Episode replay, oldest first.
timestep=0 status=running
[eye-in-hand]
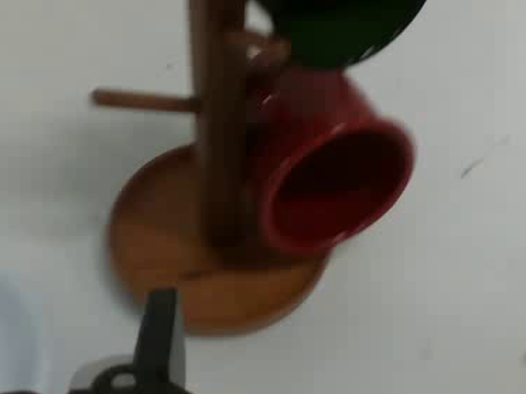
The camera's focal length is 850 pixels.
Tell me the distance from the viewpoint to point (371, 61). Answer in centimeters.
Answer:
Roughly 68.3 cm.
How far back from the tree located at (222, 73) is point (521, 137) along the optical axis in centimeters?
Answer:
That's about 21.1 cm.
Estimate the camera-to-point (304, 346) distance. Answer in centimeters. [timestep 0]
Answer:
Looks like 52.7 cm.
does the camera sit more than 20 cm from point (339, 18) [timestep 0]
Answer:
yes
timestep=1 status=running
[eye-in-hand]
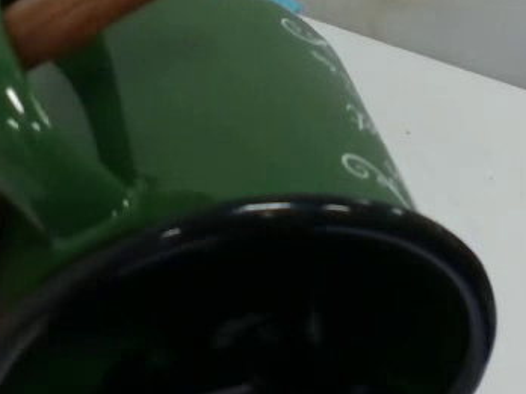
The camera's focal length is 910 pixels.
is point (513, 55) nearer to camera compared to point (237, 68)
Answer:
no
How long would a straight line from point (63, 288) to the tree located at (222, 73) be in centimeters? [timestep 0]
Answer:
Around 20.4 cm.
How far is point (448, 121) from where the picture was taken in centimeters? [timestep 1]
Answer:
Depth: 52.3 cm.
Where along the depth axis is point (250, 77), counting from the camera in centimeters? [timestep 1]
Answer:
Approximately 16.6 cm.
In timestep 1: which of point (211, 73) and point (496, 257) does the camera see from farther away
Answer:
Point (496, 257) is deeper.
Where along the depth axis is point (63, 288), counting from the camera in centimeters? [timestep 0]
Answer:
Looks like 55.0 cm.
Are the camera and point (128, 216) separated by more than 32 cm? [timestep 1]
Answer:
no
